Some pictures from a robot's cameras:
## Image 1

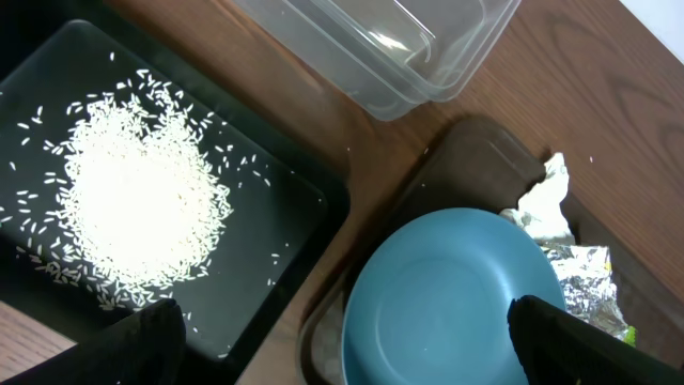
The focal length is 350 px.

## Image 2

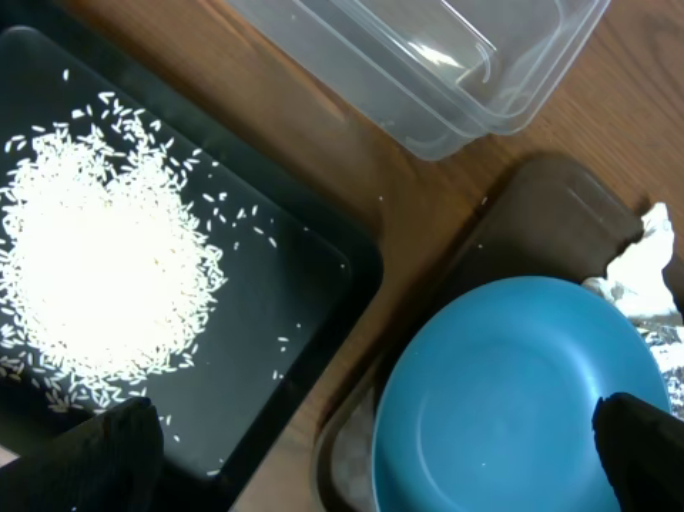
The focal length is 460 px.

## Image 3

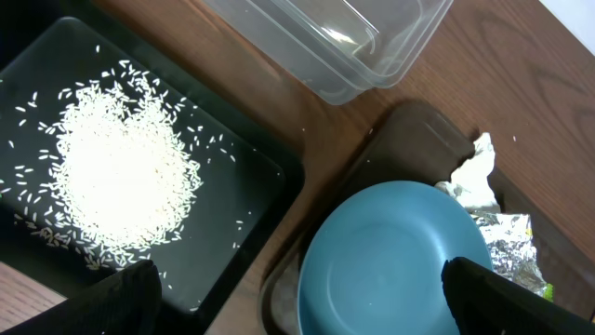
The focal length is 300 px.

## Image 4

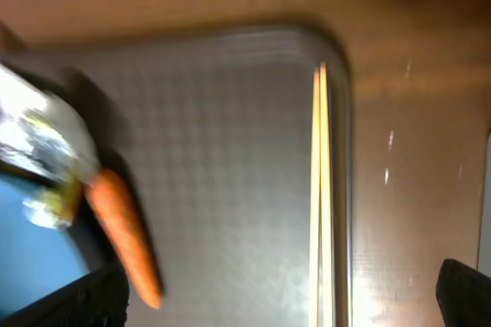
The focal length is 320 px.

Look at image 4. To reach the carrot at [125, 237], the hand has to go left.
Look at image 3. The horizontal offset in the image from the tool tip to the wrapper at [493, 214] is 21 centimeters right.
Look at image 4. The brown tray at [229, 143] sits 18 centimeters from the gripper's fingertips.
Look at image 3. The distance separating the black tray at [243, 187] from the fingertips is 20 centimeters.
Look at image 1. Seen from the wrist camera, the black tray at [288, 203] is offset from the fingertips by 5 centimeters left.
